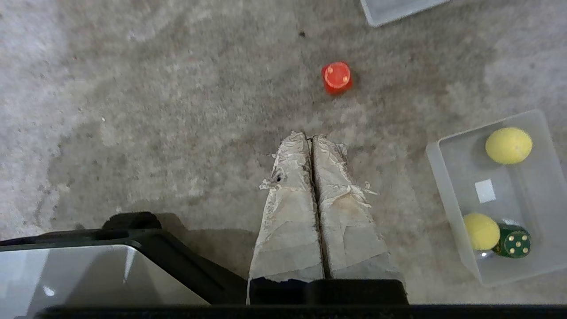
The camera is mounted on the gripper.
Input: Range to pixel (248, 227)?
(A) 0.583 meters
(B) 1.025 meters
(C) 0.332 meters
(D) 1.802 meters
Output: A
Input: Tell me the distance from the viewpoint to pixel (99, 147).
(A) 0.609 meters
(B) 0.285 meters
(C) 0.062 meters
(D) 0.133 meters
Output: A
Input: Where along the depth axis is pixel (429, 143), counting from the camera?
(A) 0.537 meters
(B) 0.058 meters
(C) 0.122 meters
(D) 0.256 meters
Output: A
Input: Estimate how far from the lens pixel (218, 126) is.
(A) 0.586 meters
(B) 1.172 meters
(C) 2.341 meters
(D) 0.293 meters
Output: A
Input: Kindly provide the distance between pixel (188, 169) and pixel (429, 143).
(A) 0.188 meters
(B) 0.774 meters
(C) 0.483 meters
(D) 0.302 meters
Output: C
